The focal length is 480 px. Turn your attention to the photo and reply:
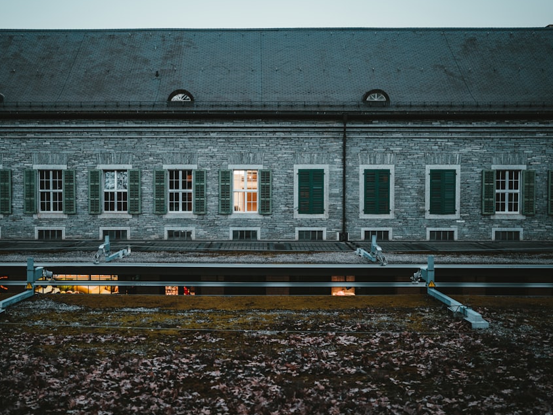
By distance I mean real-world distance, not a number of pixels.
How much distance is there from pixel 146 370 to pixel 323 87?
16.3m

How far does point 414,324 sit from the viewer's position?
927 cm

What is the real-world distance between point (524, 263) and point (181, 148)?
41.5 feet

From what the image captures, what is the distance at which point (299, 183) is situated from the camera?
19360 mm

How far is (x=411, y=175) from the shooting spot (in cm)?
1962

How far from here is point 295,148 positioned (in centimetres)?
1941

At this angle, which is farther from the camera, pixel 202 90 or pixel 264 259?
pixel 202 90

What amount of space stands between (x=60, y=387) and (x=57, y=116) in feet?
50.7

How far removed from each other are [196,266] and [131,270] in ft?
5.43

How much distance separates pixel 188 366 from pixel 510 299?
7.87 metres

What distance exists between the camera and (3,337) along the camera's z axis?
806 cm

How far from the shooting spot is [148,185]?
19209 mm

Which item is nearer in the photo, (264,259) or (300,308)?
(300,308)

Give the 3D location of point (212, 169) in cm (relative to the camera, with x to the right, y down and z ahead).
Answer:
(-257, -153, 1929)

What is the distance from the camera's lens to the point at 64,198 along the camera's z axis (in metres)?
19.0

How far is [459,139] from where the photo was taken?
19747 millimetres

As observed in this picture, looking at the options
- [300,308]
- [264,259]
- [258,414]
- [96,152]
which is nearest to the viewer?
[258,414]

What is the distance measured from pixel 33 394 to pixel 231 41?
20.1 m

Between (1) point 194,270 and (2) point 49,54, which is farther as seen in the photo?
(2) point 49,54

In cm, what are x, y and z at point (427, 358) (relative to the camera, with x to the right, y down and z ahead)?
(228, 229, 749)

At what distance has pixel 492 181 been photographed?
1968 cm

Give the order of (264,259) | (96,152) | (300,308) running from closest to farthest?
(300,308) → (264,259) → (96,152)

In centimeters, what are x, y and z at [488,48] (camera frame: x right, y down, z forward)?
(979, -733, 2305)
